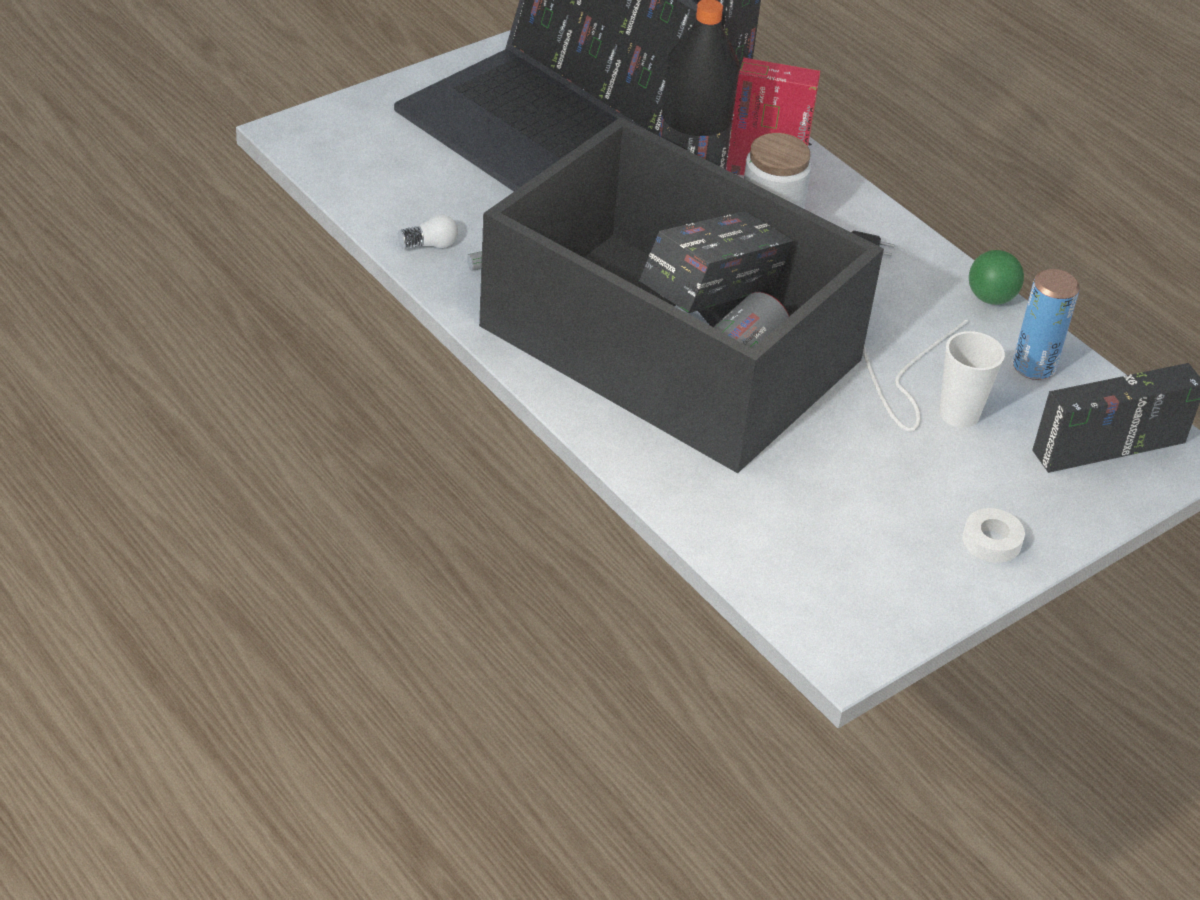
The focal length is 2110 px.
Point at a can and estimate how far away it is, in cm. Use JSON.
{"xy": [1045, 324], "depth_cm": 246.6}
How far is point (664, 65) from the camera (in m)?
2.77
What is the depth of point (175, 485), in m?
3.37
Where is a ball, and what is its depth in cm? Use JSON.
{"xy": [996, 277], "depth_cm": 258.0}
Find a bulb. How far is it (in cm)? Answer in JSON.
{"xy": [430, 233], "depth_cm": 260.6}
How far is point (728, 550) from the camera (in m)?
2.29
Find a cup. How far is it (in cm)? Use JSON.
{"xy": [968, 376], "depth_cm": 239.4}
